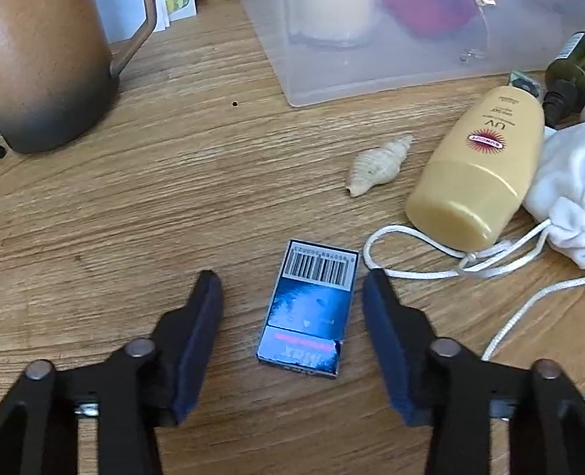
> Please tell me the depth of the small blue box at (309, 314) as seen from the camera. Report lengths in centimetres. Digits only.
11.9
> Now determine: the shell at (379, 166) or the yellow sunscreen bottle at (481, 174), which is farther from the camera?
shell
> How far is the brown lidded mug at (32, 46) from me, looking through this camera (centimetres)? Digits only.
11.5
